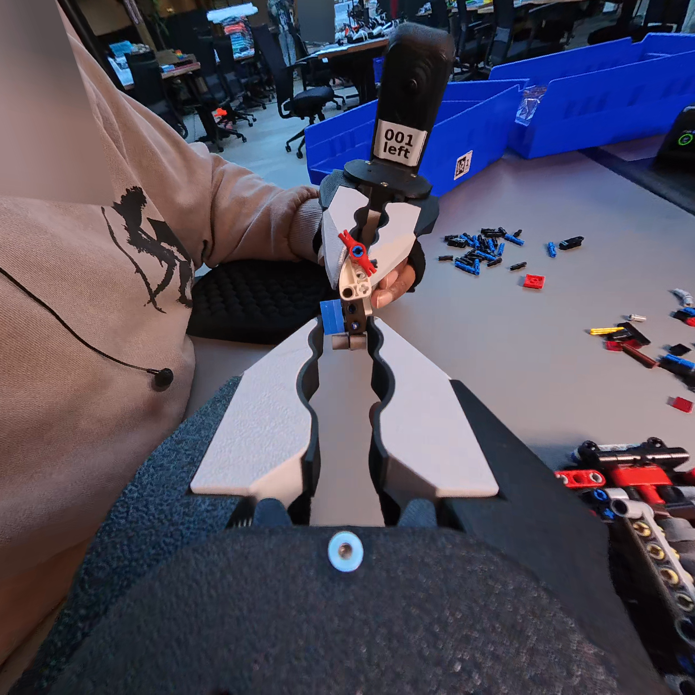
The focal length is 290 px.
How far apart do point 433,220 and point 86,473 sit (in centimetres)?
27.1

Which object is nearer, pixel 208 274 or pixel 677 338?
pixel 677 338

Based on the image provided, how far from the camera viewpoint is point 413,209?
0.212 m

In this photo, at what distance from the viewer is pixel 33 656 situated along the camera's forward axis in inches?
6.25

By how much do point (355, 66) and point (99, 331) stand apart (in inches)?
129.65

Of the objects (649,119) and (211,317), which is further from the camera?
(649,119)

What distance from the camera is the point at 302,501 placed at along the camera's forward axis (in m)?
0.189

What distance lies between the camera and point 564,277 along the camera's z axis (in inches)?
11.44

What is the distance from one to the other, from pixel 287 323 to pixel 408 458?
233 mm

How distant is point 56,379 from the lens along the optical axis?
0.172 meters

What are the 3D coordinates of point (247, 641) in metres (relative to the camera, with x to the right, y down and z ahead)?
(-0.014, 0.041, 0.040)

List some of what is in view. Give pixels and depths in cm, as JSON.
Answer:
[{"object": "sub-assembly", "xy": [355, 289], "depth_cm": 14.0}, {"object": "black mat", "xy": [256, 300], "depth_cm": 31.5}, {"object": "blue plate", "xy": [331, 316], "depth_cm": 13.8}, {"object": "car", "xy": [639, 489], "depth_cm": 14.5}, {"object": "red tile", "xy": [534, 281], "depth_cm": 29.0}]

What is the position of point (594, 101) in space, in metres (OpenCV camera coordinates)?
(0.365, -0.364, 0.431)

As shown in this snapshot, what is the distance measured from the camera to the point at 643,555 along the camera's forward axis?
4.93 inches

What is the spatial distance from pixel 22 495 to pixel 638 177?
0.686 meters

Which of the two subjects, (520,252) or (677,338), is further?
(520,252)

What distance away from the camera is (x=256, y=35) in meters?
2.628

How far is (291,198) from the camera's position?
328 millimetres
